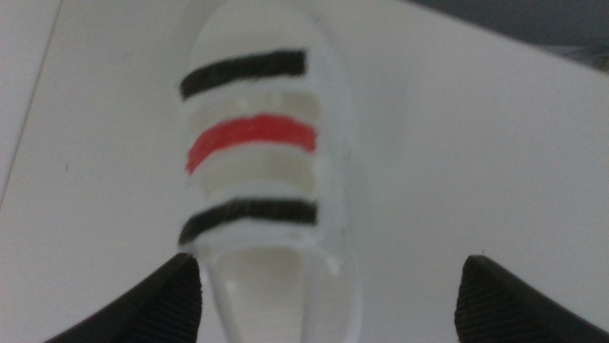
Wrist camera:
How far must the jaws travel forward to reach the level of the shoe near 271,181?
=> around 0.021 m
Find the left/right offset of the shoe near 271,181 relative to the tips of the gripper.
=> 0.016 m left
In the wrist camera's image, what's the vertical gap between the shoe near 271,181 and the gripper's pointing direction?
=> 0.024 m up
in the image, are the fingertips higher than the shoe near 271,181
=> no
